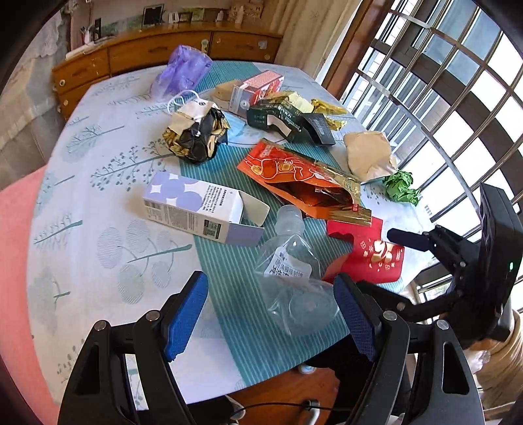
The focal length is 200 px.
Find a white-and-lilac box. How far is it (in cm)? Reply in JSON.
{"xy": [202, 208], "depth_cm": 16.4}
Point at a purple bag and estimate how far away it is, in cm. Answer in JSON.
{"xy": [188, 65], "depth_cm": 28.3}
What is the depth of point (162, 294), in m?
0.153
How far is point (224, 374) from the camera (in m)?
0.135
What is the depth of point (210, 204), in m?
0.168
